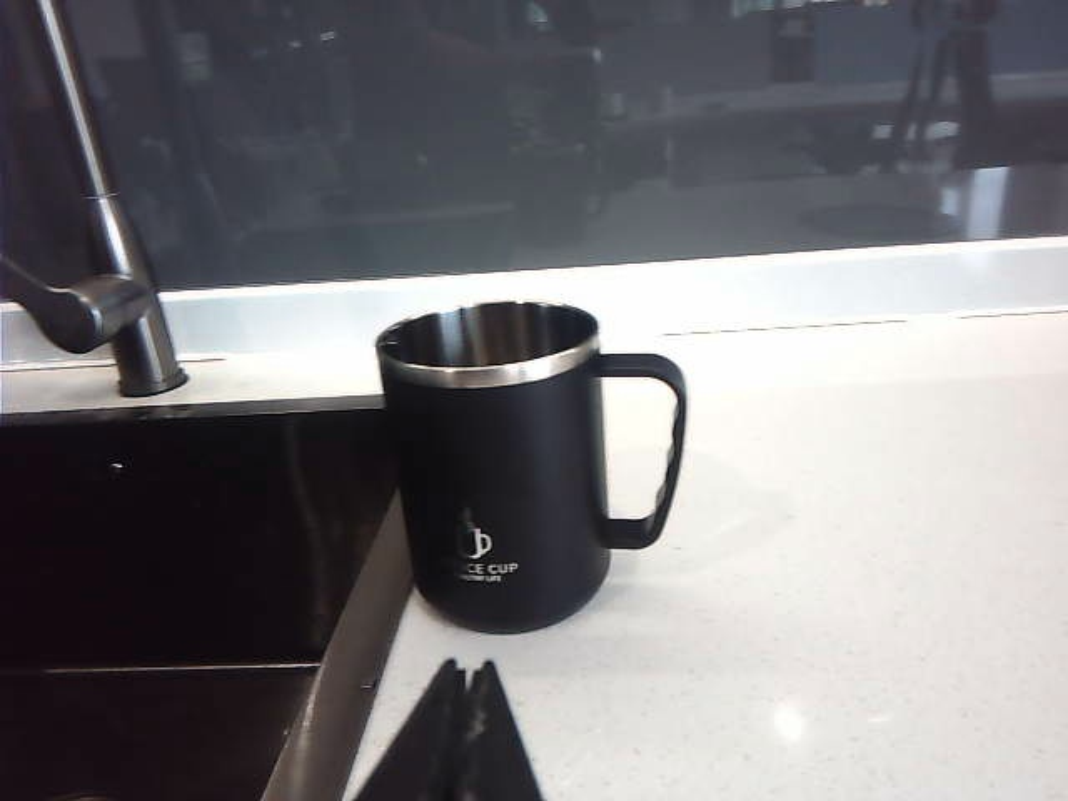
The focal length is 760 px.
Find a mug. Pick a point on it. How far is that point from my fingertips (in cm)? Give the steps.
Where the fingertips would meet: at (472, 693), depth ~ 9.6 cm
Mug: at (491, 384), depth ~ 24.5 cm
Forward = object depth - fingertip depth = 24.5 - 9.6 = 14.9 cm
Right of the fingertips ~ -0.8 cm
Down from the fingertips ~ -4.2 cm
Distance = sqrt(forward**2 + right**2 + down**2) = sqrt(14.9**2 + (-0.8)**2 + (-4.2)**2) = 15.5 cm
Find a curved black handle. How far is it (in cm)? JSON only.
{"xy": [639, 533], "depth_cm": 29.8}
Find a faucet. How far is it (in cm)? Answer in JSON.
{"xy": [112, 307], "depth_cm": 51.1}
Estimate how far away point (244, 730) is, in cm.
47.4
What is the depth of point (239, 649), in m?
0.549
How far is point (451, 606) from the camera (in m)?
0.289
